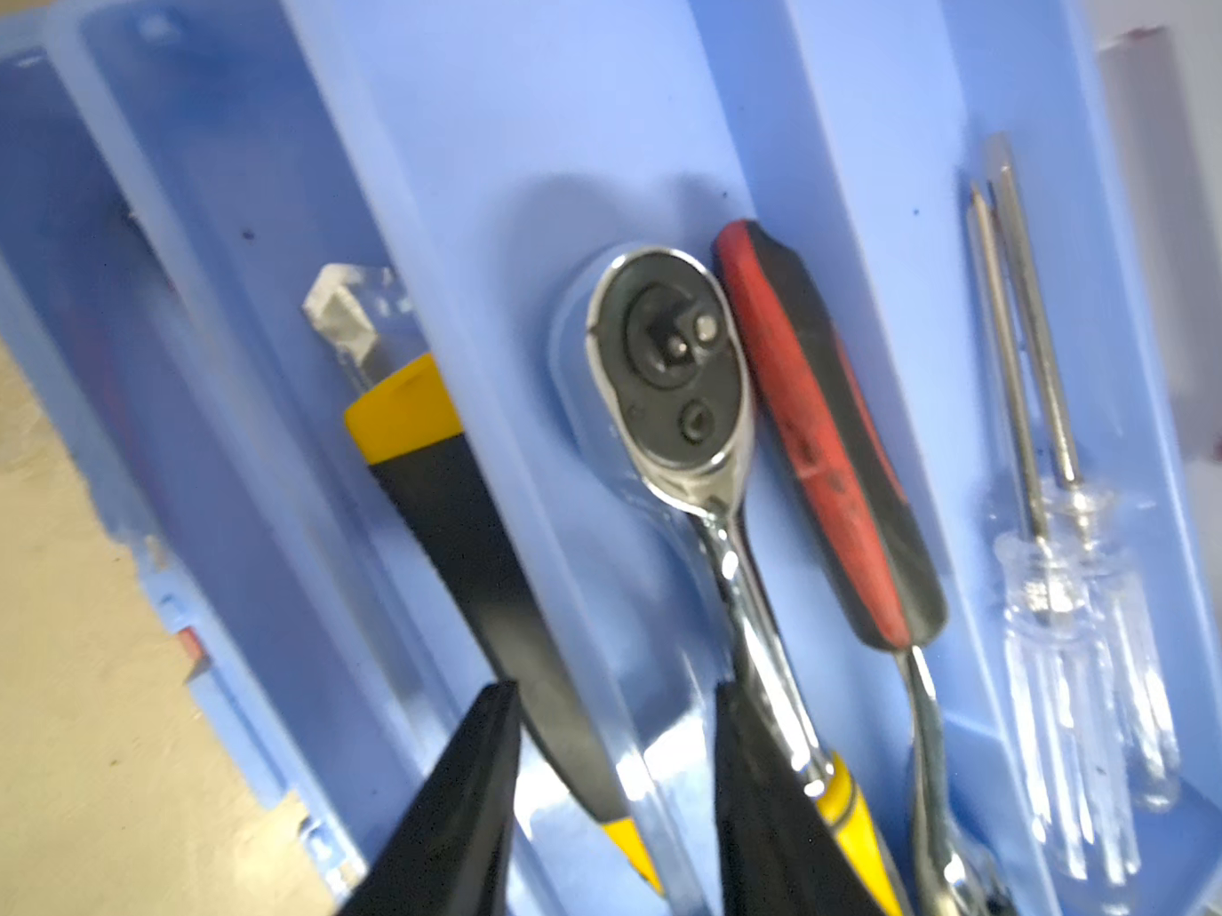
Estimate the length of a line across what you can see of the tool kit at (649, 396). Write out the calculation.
Actual size: about 21.4 cm
Edge pixels: (40, 396), (1164, 396)
Size in pixels = 1164 - 40 = 1124 px
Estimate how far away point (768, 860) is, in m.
0.065
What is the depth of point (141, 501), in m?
0.115
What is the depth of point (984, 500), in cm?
12.1
